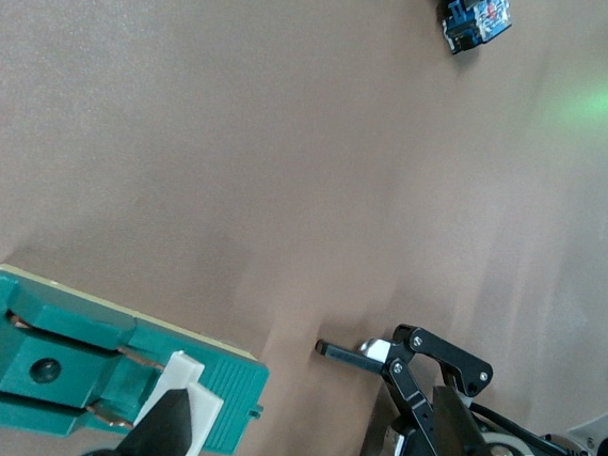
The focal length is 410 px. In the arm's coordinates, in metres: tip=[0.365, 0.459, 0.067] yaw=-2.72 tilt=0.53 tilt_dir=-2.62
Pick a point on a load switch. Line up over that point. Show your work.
Load switch: at (59, 364)
Where the gripper would land: (251, 346)
Gap right in the image ≈ -0.085 m
Gap up in the image ≈ 0.020 m, after correcting for the viewing angle (in raw pixels, the point is below the landing spot)
Image right, in the arm's axes = (cos(yaw), sin(yaw)) = (cos(-2.72), sin(-2.72)) = (-0.912, -0.409)
Image up, in the arm's axes = (-sin(yaw), cos(yaw)) = (0.409, -0.912)
Move = gap right × image right + gap up × image up = -0.085 × (-0.912, -0.409) + 0.020 × (0.409, -0.912) = (0.086, 0.017) m
New position = tip + move = (0.365, 0.459) + (0.086, 0.017) = (0.451, 0.476) m
Length of the move = √(0.086² + 0.017²) = 0.088 m
Already lined up (within 0.02 m)? 0.088 ≥ 0.02, so no
